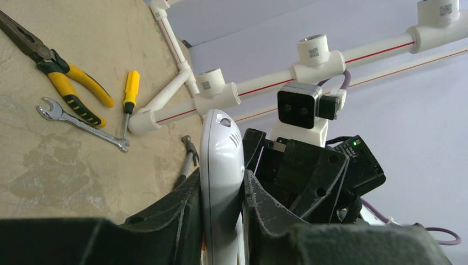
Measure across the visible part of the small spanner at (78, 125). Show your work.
Physical span ≈ 11.7 cm
Edges: (49, 109), (127, 151)
Span in pixels = √((127 − 49)² + (151 − 109)²) = 89 px
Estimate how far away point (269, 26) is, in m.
0.871
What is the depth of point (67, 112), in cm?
27.6
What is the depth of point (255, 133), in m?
0.250
